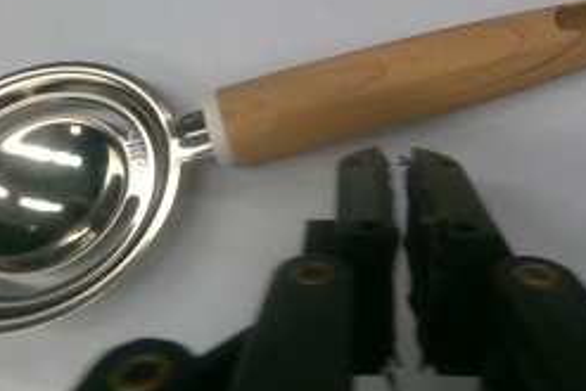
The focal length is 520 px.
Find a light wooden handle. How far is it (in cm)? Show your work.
Position in the image: (328, 100)
Endpoints: (420, 35), (441, 111)
Size in the image = √((441 - 420)² + (111 - 35)²) = 79 px
Real size ≈ 2.0 cm
Distance = focal length · real size / size in the image = 520 · 2.0 / 79 = 13.2 cm
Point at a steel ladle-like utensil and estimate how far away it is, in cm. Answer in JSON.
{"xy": [27, 193], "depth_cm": 12.6}
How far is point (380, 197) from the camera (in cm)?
8.8
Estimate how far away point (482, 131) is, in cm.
14.4
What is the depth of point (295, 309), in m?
0.07
